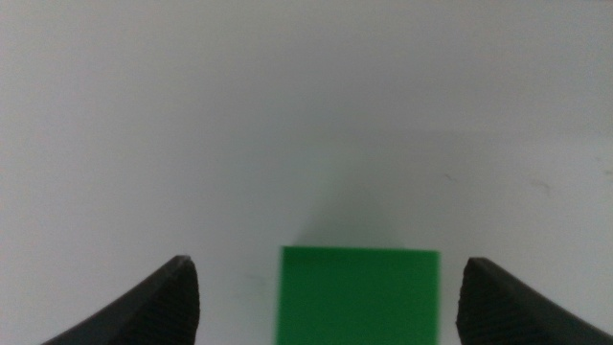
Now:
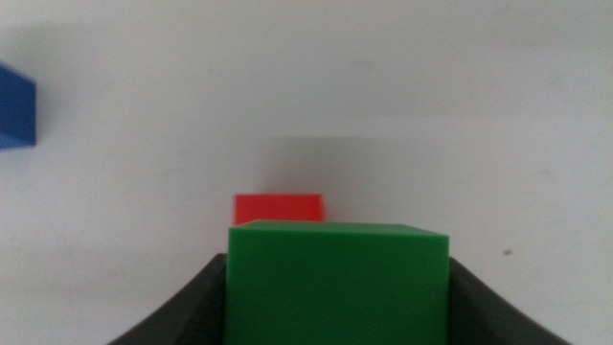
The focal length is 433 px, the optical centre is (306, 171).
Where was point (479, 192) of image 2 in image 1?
out of view
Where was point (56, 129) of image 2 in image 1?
out of view
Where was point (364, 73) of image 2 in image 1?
out of view
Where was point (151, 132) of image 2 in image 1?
out of view
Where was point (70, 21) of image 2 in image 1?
out of view
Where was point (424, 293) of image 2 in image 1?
on the gripper
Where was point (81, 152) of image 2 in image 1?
out of view
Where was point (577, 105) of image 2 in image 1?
out of view
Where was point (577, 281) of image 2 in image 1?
out of view
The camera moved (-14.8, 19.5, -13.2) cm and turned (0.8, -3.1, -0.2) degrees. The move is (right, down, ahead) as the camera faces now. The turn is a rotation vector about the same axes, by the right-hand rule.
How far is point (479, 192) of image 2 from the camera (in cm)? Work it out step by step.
Same point in image 1: out of view, so can't triangulate
Depth by eye ≈ 30.0 cm
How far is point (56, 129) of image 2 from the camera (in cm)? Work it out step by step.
Same point in image 1: out of view, so can't triangulate
Depth by eye ≈ 31.6 cm
